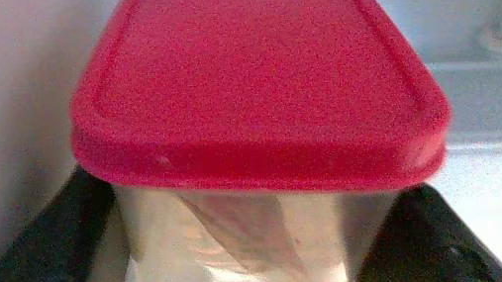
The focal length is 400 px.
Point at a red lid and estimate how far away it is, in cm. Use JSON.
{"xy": [244, 71], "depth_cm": 7.1}
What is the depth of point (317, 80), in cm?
6.9
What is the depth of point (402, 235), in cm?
7.2
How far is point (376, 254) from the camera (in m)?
0.081
